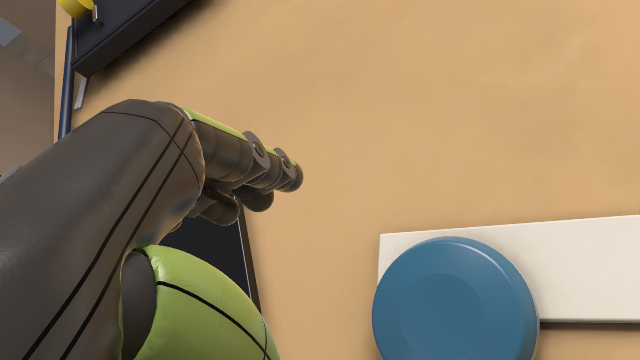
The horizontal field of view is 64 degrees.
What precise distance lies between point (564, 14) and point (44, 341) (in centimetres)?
39.9

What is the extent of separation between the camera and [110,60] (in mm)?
646

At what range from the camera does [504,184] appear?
0.35 meters

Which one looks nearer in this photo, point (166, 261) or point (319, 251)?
point (166, 261)

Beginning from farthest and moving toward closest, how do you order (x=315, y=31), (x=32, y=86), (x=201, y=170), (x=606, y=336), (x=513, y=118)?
(x=32, y=86) → (x=315, y=31) → (x=513, y=118) → (x=606, y=336) → (x=201, y=170)

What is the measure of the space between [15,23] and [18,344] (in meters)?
2.40

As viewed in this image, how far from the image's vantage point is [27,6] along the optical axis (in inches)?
79.74

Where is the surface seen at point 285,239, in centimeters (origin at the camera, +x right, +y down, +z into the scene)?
(-2.8, 4.8, 41.7)

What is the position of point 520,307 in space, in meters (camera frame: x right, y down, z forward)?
(0.109, 0.070, 0.282)

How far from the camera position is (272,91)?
49.7cm

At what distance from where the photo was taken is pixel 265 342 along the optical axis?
11.1cm

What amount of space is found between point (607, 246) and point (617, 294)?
2.7cm

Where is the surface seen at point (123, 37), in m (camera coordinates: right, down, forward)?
(-0.238, -0.173, 0.627)

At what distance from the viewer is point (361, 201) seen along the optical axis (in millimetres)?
396

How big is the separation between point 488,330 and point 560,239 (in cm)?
7.3

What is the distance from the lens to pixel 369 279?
36.6 cm

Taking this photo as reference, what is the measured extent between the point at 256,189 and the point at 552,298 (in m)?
0.19

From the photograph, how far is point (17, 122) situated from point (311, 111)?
6.305ft

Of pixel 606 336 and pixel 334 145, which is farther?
pixel 334 145

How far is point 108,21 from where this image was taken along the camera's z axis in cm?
64.2

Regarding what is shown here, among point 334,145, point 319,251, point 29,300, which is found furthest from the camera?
point 334,145

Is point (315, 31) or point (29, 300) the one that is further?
point (315, 31)

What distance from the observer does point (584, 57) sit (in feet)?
1.16
